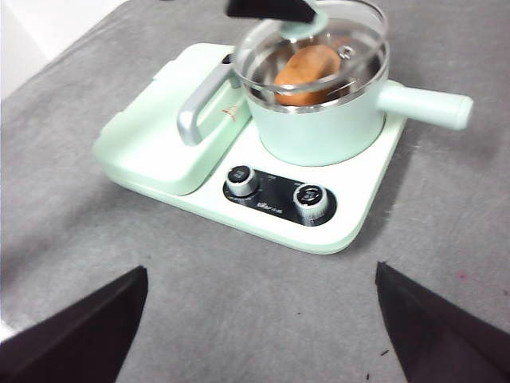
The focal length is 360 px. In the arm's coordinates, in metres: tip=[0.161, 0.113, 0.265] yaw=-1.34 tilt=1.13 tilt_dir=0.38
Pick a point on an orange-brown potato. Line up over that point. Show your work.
Orange-brown potato: pixel (307, 70)
Spot straight below the gripper: below the picture
Error right in the picture ≈ 0.020 m
Error up in the picture ≈ 0.283 m
Picture right, in the arm's axes = (cos(yaw), sin(yaw)) = (cos(-1.34), sin(-1.34)) = (0.229, -0.973)
Picture up, in the arm's axes = (-sin(yaw), cos(yaw)) = (0.973, 0.229)
Move = error right × picture right + error up × picture up = 0.020 × (0.229, -0.973) + 0.283 × (0.973, 0.229) = (0.280, 0.045) m
Target = tip + move = (0.161, 0.113) + (0.280, 0.045) = (0.441, 0.158) m
Length of the move = √(0.280² + 0.045²) = 0.284 m
Already lined up (within 0.02 m)? 0.284 ≥ 0.02, so no
